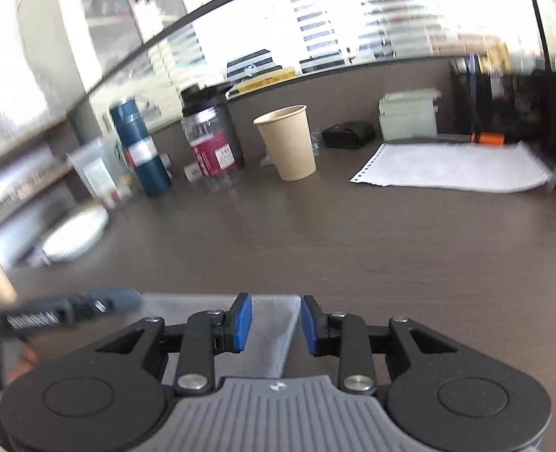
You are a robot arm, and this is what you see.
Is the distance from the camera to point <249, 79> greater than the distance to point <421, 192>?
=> yes
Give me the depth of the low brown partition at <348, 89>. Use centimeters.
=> Estimated at 45.4 cm.
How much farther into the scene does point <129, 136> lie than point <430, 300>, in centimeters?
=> Point <129, 136> is 36.9 cm farther back.
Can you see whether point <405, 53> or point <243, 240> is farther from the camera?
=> Point <405, 53> is the more distant one.
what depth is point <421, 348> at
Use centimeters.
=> About 7.3 cm.
